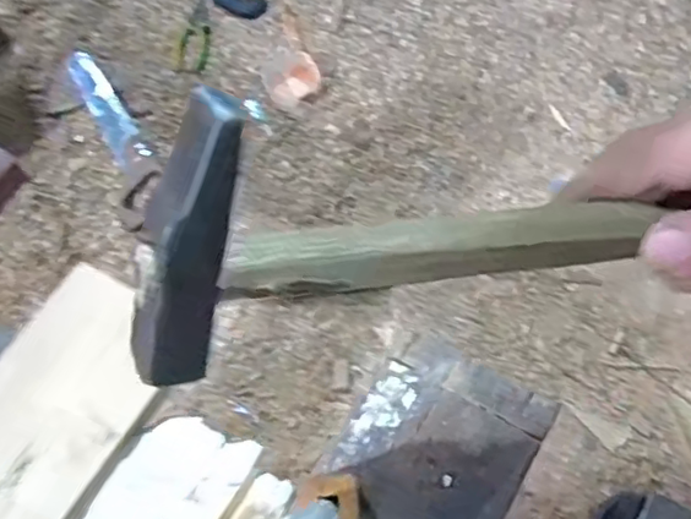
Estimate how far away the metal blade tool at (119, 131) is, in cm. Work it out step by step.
Opposite edges: (76, 51), (140, 227)
Actual size across the view ≈ 32.6 cm
Size in pixels = √((140 - 76)² + (227 - 51)²) = 187 px
Focal length ≈ 720 px
Depth = focal length · actual size / size in pixels = 720 · 32.6 / 187 = 125.5 cm
